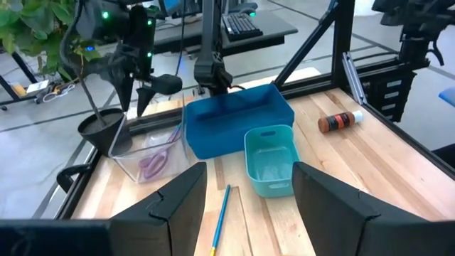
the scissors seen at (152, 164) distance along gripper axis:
341 mm
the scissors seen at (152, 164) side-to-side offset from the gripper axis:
177 mm left
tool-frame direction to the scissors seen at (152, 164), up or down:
down
